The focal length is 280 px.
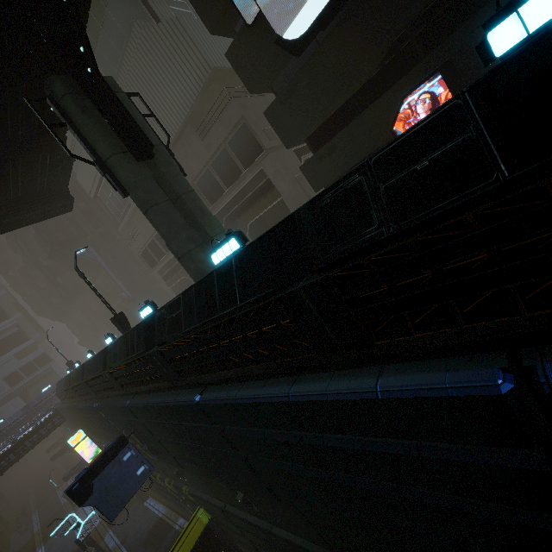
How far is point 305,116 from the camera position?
12.2m

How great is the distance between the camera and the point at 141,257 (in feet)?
115

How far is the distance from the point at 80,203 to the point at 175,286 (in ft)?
65.4

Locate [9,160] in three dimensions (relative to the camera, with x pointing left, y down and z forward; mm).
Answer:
(11810, -5094, 12211)

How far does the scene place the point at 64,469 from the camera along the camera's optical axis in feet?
172

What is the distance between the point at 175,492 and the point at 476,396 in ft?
63.9

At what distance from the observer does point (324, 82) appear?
11211 millimetres

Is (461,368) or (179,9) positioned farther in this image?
(179,9)

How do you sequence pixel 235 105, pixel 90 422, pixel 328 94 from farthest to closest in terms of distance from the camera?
pixel 90 422
pixel 235 105
pixel 328 94

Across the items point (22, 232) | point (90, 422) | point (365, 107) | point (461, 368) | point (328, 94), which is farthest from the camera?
point (22, 232)

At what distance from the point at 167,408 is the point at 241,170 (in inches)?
686

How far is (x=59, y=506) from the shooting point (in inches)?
1523

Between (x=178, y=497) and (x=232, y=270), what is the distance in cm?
1778

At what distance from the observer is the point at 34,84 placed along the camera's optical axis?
943 centimetres

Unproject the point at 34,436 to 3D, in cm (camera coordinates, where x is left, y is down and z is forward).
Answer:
(2435, 1625, 2788)

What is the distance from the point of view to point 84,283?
160 ft

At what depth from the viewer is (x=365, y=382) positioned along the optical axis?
338cm

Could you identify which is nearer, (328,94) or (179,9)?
(328,94)

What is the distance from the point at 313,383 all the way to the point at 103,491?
1241 centimetres

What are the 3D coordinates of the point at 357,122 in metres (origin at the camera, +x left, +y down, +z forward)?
(-3.35, -6.32, 11.34)

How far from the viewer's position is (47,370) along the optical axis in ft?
198

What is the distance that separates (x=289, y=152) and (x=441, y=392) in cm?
2068

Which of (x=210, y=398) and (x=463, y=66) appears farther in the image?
(x=463, y=66)
